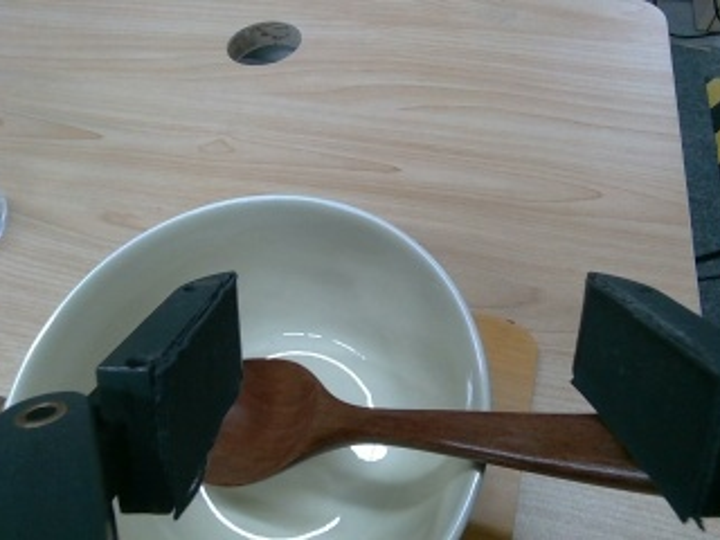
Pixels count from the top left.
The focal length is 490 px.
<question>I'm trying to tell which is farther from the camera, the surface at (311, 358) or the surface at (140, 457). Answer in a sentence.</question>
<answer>Comparing the surface at (140, 457) and the surface at (311, 358), the more distant object is the surface at (311, 358).</answer>
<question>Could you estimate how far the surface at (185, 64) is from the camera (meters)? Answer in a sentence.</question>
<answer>From the look of it, the surface at (185, 64) is 0.32 m from the camera.</answer>
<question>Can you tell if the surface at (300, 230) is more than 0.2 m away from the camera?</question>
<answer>No</answer>
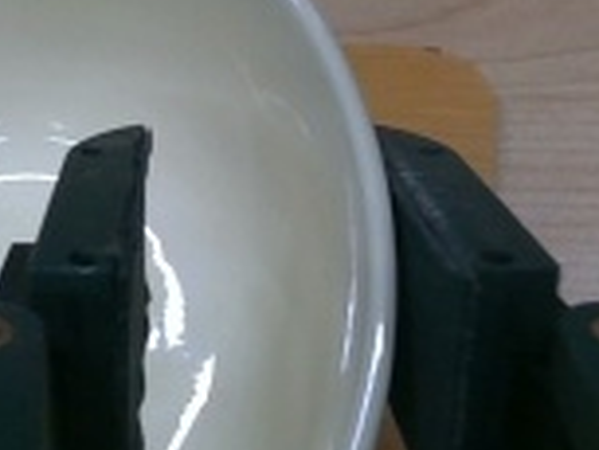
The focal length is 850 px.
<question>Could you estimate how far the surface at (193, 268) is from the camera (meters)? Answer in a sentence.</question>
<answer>From the look of it, the surface at (193, 268) is 0.14 m from the camera.</answer>
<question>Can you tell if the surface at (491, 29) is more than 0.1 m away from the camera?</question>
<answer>Yes</answer>
